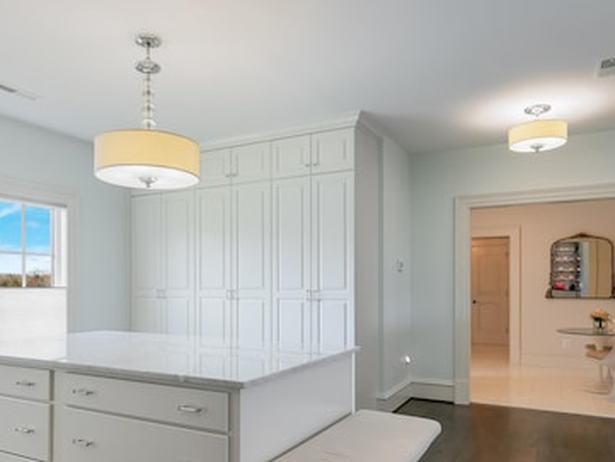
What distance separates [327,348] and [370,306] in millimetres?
1710

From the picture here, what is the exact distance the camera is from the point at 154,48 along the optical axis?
2.91m

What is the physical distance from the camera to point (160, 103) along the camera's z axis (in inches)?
148

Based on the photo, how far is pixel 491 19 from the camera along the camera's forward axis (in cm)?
270

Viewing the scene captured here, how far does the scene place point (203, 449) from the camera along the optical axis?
1.71 m

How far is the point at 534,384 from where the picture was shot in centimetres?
580

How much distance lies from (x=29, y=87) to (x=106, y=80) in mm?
601

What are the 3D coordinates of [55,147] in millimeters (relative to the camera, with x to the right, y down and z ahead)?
(-2301, -743, 4464)

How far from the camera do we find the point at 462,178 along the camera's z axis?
5.07 m

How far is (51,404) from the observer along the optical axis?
2.10 meters

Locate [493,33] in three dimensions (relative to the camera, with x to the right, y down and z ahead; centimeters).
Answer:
(99, -104, 284)

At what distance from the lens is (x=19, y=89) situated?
3.49 metres

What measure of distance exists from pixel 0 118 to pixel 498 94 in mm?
3855

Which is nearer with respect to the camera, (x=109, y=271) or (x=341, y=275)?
(x=341, y=275)

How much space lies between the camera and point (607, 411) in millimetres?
4539

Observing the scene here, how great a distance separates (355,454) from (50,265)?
12.2 ft

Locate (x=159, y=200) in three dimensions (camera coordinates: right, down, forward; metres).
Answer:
(-1.52, -0.30, 5.00)

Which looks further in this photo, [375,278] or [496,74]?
[375,278]

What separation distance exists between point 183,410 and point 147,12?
195 cm

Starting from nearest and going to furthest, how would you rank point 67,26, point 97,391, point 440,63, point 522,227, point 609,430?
point 97,391
point 67,26
point 440,63
point 609,430
point 522,227

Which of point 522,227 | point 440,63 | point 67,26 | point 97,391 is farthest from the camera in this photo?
point 522,227

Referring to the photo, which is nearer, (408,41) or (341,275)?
(408,41)

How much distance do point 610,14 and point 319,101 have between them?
1799 millimetres
